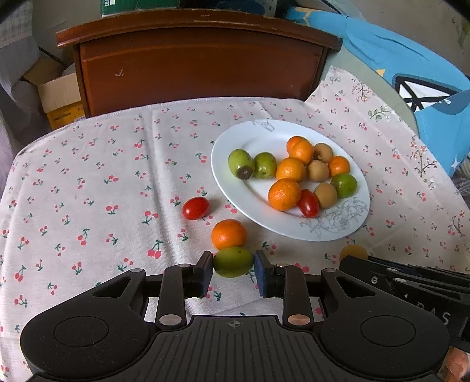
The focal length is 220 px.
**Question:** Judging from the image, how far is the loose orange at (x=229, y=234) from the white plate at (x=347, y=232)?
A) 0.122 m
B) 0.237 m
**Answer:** A

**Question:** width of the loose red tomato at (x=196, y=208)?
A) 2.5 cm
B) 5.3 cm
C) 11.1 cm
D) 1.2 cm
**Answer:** A

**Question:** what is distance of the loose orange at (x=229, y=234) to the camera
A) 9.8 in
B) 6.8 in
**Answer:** B

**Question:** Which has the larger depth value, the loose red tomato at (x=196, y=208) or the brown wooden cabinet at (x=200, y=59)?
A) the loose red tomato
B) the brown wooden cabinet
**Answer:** B

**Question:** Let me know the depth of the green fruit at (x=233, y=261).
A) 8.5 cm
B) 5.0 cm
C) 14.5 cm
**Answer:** C

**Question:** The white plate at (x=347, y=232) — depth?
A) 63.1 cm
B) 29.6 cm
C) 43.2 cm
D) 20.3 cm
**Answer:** D

